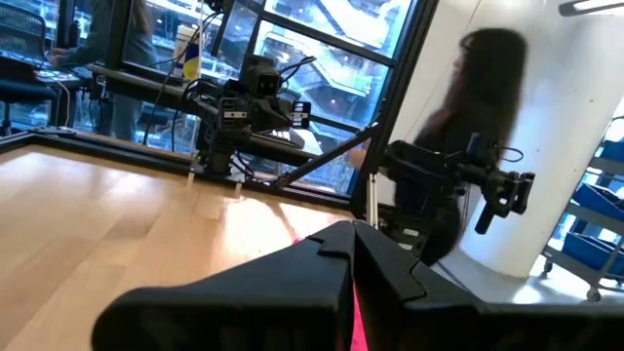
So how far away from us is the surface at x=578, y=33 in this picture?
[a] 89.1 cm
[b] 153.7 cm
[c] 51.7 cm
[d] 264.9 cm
d
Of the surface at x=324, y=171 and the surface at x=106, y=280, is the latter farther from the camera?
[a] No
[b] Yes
a
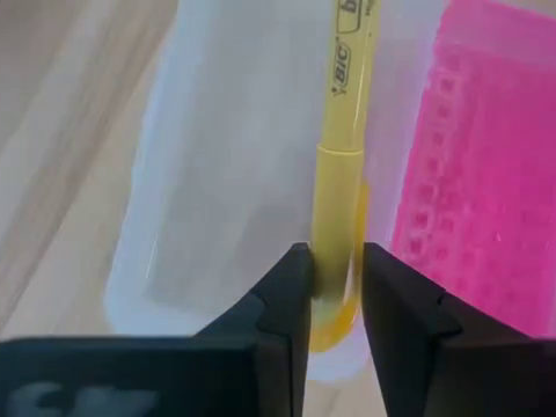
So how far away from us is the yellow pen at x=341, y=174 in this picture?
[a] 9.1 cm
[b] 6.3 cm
a
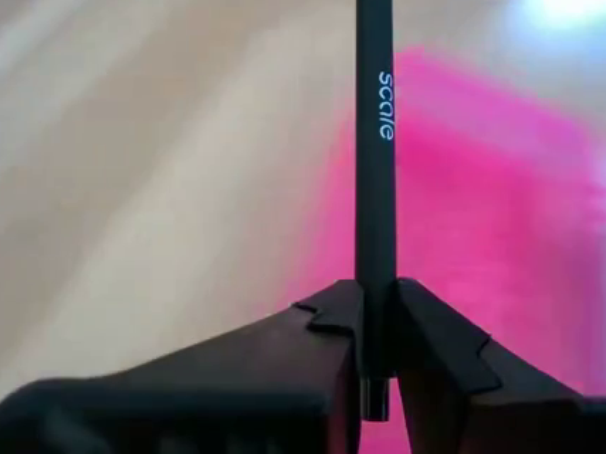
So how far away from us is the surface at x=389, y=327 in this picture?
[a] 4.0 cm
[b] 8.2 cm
b
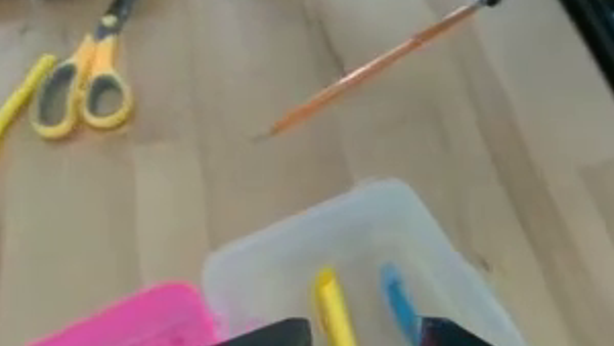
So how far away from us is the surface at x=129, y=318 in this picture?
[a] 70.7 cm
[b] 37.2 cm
b
